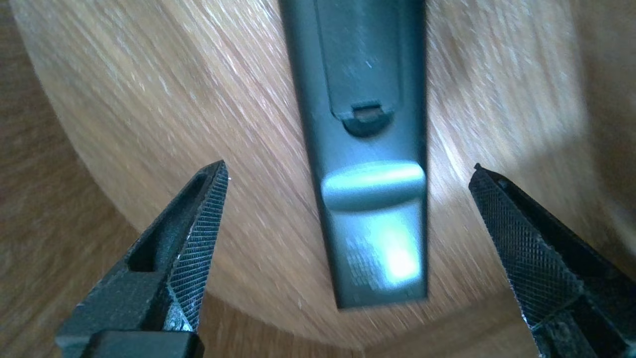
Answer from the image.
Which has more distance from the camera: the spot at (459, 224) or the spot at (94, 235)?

The spot at (459, 224)

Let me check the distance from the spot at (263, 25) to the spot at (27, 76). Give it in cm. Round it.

About 10 centimeters

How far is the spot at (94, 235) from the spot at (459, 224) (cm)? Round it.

About 18 centimeters

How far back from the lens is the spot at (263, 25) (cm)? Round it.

About 13 centimeters

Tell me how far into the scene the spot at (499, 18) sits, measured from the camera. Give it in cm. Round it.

About 13 centimeters

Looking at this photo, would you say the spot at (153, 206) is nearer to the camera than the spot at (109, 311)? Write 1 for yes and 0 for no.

0

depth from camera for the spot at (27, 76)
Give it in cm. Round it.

About 13 centimeters

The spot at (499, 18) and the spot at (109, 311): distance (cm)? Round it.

About 16 centimeters

